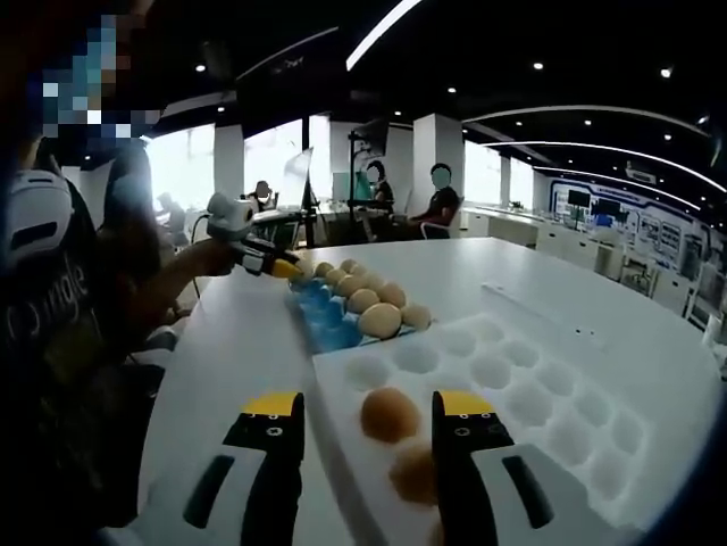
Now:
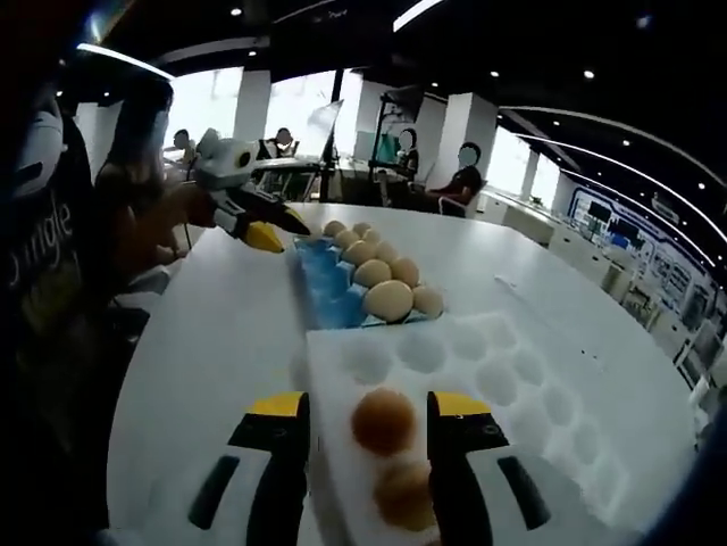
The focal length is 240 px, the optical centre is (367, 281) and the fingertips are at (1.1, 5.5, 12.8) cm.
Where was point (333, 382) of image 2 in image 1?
[339, 393]
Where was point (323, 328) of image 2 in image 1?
[324, 351]
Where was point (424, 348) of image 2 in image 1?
[417, 354]
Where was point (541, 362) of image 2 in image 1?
[534, 347]
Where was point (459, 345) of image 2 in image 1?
[450, 346]
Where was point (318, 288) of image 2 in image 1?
[317, 321]
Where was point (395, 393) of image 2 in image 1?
[394, 391]
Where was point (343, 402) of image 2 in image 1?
[350, 408]
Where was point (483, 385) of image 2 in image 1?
[477, 375]
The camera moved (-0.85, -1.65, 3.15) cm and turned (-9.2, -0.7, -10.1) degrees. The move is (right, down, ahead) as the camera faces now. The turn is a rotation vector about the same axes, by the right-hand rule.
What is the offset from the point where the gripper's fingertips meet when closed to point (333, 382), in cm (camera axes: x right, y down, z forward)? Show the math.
Same point in image 1: (339, 393)
Lens distortion: small
Corrected for the turn = (339, 393) rotated by (9.2, 0.7, 10.1) degrees = (329, 343)
Parallax in y = 343 - 382 = -39 px
Pixels from centre = 343 - 281 = 62 px
Depth = (focal length * move down - pixels from centre * move ahead) / parallax = (240 * (-1.65) - 62 * 3.15) / (-39) = (-396 - 195.3) / (-39) = -591.3 / (-39) = 15.2 cm
Right of the camera ≈ -2.3 cm
Down from the camera ≈ 6.9 cm
Offset = (right, down, depth) - fingertips = (-2.3, 6.9, 15.2) - (1.1, 5.5, 12.8) = (-3.4, 1.4, 2.4) cm
Between the fingers? no
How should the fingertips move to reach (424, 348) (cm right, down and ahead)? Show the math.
Same point in image 1: (417, 354)
Lens distortion: small
Corrected for the turn = (417, 354) rotated by (9.2, 0.7, 10.1) degrees = (408, 321)
Parallax in y = 321 - 348 = -27 px
Pixels from centre = 321 - 281 = 40 px
Depth = (focal length * move down - pixels from centre * move ahead) / parallax = (240 * (-1.65) - 40 * 3.15) / (-27) = (-396 - 126) / (-27) = -522 / (-27) = 19.3 cm
Right of the camera ≈ 4.8 cm
Down from the camera ≈ 5.6 cm
Offset = (right, down, depth) - fingertips = (4.8, 5.6, 19.3) - (1.1, 5.5, 12.8) = (3.7, 0.1, 6.5) cm
Between the fingers? no
